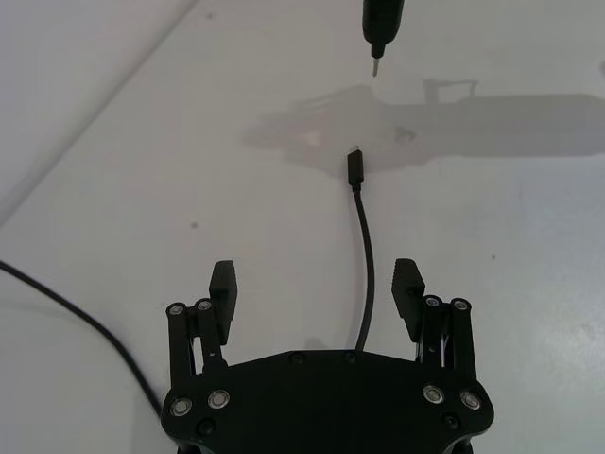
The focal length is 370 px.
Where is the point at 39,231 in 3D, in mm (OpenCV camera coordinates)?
(-224, 8, 312)

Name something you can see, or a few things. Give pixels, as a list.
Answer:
- data cable (368, 256)

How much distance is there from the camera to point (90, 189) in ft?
1.080

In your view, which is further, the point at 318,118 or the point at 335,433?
the point at 318,118

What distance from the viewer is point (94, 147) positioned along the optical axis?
0.356 m

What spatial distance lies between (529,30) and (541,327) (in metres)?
0.289

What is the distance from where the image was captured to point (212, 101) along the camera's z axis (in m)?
0.361

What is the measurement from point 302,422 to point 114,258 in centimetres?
24.6

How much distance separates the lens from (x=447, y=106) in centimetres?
31.8

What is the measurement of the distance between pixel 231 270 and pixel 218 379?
63mm

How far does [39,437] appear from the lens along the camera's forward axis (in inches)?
8.78

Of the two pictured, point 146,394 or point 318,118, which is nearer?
point 146,394

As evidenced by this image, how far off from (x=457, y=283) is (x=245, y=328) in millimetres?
141

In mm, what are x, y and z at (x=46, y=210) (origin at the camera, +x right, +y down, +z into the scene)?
(-226, -9, 324)

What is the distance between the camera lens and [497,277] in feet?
0.785

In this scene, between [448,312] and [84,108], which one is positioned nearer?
[448,312]

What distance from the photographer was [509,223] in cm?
25.7

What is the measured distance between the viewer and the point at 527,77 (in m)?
0.322
